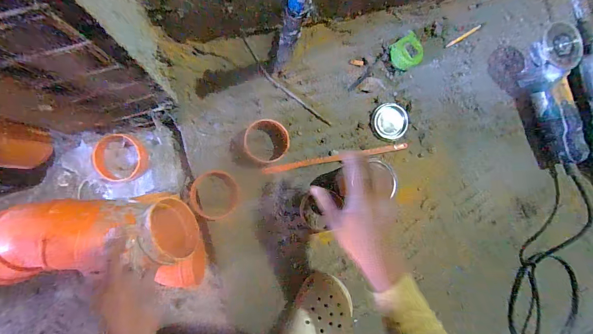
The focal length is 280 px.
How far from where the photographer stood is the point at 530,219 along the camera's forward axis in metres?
0.589

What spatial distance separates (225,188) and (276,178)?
0.102 meters

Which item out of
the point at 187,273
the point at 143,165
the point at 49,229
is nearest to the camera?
the point at 49,229

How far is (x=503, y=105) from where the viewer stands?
2.151 ft

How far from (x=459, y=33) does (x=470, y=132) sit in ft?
0.747

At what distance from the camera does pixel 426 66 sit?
0.621 meters

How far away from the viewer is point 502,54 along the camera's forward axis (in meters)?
0.642

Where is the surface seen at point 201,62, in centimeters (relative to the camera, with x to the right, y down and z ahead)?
(-18.3, -20.1, 54.7)

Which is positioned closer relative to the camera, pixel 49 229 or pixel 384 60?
pixel 49 229

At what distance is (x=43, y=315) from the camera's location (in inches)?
21.31

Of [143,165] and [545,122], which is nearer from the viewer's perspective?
[143,165]

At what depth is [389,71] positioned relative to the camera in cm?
61.1

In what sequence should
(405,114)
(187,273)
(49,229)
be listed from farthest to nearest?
(405,114)
(187,273)
(49,229)

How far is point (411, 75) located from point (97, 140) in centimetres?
64.5

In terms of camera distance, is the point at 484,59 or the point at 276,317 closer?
the point at 276,317

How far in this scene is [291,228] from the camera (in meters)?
0.569

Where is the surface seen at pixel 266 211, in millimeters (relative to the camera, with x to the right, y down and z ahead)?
(-61, 89, 567)

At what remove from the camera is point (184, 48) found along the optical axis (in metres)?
0.532

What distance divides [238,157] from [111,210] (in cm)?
25.4

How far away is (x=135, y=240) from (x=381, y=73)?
21.39 inches

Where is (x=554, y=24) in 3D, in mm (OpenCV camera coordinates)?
(539, -296, 592)

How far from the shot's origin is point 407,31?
0.617 meters

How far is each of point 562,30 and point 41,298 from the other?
116.2 centimetres
